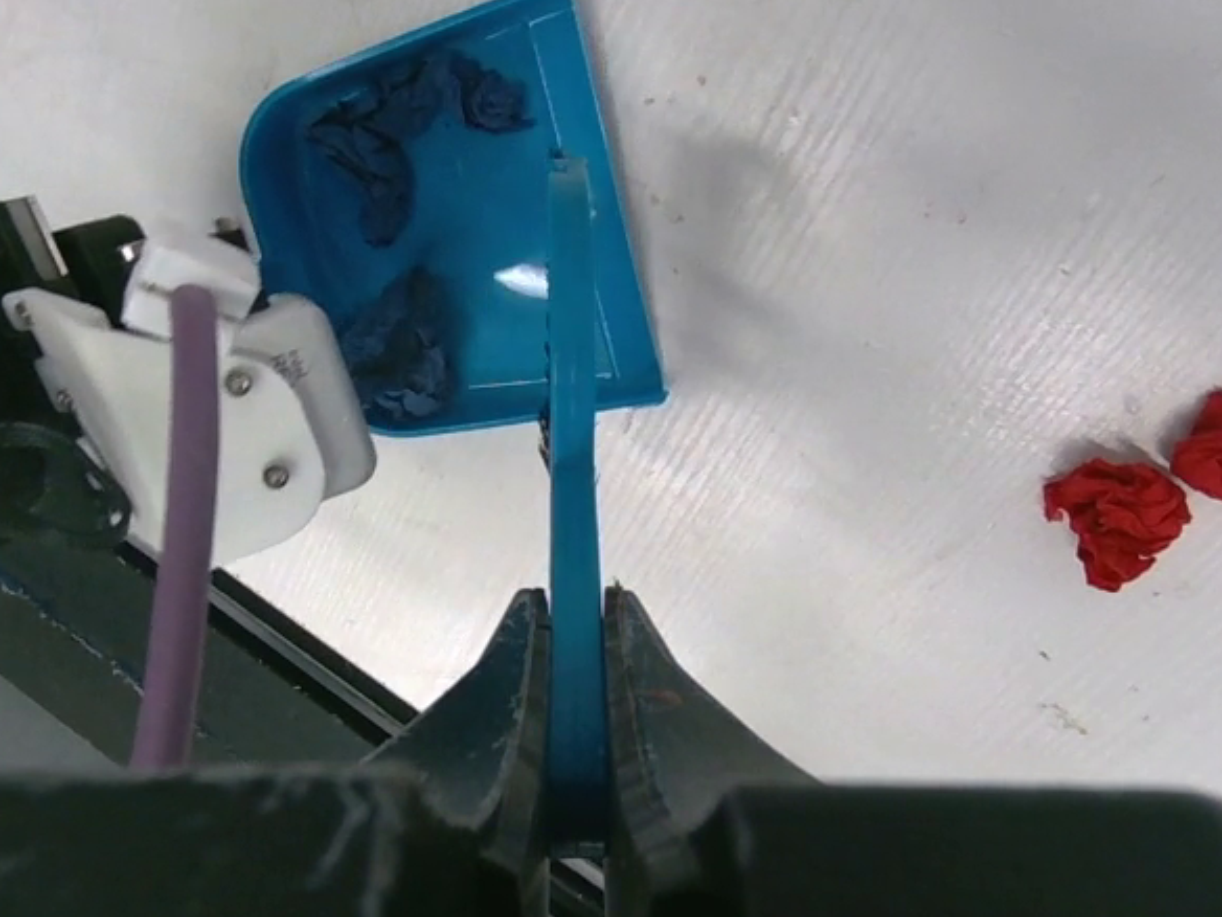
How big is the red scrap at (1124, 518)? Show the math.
True span ≈ 3.2 cm
Edges: (1088, 463), (1152, 562)
Span in the image = √((1152 - 1088)² + (562 - 463)²) = 118 px
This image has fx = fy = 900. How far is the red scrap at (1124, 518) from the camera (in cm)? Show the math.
Depth = focal length · true span / span in the image = 900 · 3.2 / 118 = 24.4 cm
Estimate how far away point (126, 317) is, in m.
0.16
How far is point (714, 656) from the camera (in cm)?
33.0
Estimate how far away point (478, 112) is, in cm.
28.4
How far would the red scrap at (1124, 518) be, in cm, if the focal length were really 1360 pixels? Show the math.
Depth = focal length · true span / span in the image = 1360 · 3.2 / 118 = 36.9 cm
